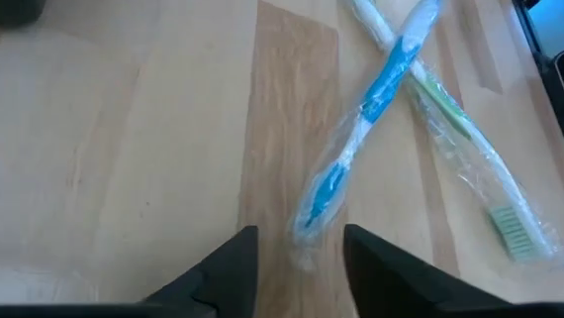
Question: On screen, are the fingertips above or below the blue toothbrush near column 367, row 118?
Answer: below

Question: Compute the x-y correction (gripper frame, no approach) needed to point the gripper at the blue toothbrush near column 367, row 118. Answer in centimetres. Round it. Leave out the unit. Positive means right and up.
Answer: 3, 3

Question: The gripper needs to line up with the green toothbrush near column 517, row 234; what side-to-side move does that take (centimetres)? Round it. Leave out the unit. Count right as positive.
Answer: 11

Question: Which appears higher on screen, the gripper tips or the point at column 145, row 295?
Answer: the gripper tips

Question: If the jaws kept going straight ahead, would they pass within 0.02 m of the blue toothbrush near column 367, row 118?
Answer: no

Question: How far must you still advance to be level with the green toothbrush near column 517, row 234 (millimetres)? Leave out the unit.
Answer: 47

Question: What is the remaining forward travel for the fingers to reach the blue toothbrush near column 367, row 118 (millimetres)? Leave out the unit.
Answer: 51

